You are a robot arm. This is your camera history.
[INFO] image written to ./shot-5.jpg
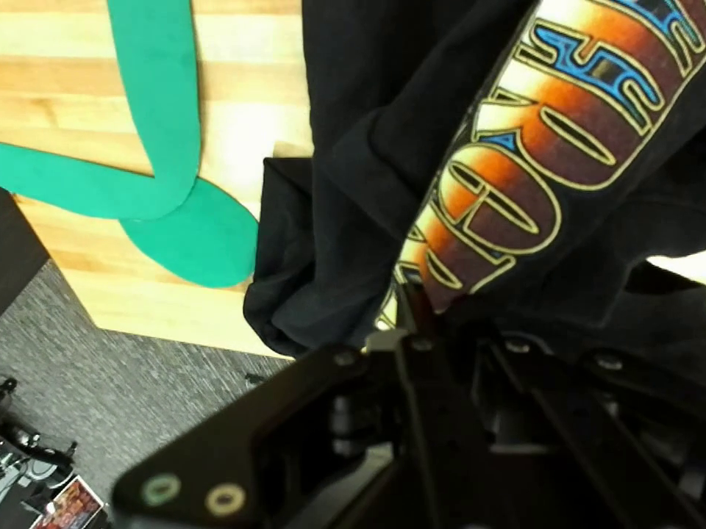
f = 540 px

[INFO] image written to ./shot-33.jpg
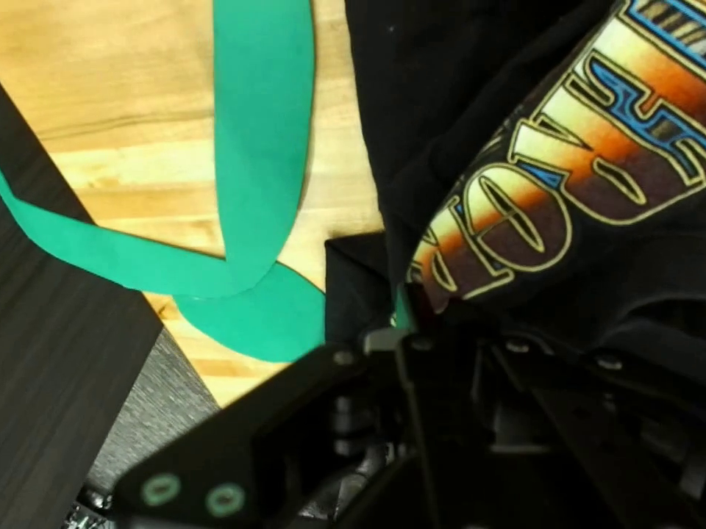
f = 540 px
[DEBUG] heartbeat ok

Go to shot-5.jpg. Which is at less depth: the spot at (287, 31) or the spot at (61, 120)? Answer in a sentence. It looks like the spot at (287, 31) is nearer.
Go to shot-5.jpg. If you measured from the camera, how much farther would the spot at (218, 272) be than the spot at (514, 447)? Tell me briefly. 35.1 cm, approximately.
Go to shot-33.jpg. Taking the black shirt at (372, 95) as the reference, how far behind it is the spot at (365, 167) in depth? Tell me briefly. Around 5.7 cm, I think.
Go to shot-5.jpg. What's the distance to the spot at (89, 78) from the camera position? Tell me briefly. 33.0 cm from the camera.
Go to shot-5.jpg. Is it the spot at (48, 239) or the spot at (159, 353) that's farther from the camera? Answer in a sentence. That's the spot at (159, 353).
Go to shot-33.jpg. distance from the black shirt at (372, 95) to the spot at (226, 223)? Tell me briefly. Roughly 13.9 cm in a straight line.
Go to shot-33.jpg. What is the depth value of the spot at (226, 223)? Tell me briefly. Maybe 32.5 cm.
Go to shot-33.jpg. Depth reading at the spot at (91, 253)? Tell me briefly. Estimated at 38.0 cm.
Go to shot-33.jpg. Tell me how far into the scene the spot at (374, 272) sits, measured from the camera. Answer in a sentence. I'd say 31.1 cm.
